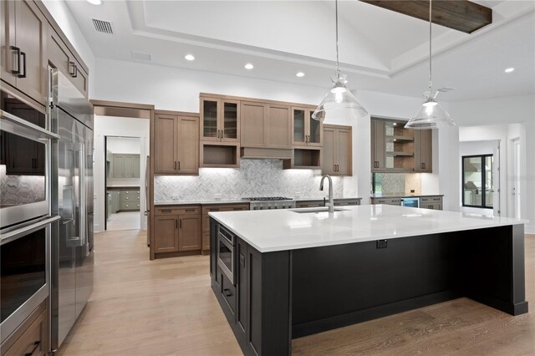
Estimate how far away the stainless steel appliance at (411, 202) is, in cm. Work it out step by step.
Endpoints: (400, 202), (419, 202)
True size ≈ 40.2 cm
Apparent size = 419 − 400 = 19 px
Focal length ≈ 290 px
Distance = focal length × true size ÷ apparent size = 290 × 40.2 ÷ 19 = 613.6 cm
